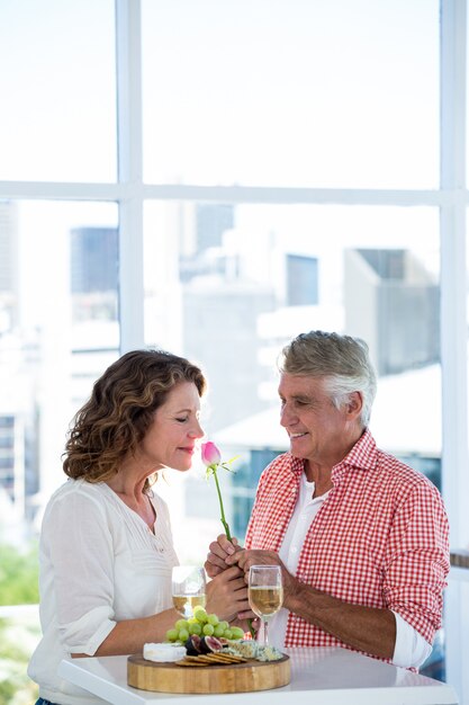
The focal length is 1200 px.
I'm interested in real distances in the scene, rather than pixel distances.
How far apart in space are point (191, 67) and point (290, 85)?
401 mm

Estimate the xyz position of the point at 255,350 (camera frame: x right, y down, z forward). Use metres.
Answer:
(0.08, -0.01, 4.64)

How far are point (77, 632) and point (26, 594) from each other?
1.61 m

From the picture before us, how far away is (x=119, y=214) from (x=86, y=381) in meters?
0.63

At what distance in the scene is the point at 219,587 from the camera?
3047 mm

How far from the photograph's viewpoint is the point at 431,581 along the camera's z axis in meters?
3.02

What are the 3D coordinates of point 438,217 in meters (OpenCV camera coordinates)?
(0.82, -0.54, 4.82)

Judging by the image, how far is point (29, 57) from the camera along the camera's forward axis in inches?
173

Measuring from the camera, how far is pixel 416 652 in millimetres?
3012

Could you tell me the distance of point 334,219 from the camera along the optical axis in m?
4.73

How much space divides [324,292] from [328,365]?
143 cm

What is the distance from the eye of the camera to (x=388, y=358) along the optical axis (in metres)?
4.74

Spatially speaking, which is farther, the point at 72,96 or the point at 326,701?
the point at 72,96

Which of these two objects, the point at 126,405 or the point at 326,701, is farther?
the point at 126,405

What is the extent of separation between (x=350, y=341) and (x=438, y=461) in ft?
5.20

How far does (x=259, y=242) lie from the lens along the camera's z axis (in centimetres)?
465

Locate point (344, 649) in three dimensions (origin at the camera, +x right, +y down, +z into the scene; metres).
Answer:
(0.27, 0.73, 2.97)

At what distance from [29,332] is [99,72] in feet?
3.28

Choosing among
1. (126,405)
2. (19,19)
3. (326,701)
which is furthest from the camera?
(19,19)

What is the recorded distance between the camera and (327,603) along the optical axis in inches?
119

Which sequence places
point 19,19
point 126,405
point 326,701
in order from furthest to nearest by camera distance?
point 19,19
point 126,405
point 326,701

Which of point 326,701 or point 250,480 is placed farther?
point 250,480

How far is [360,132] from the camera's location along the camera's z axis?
4758 mm
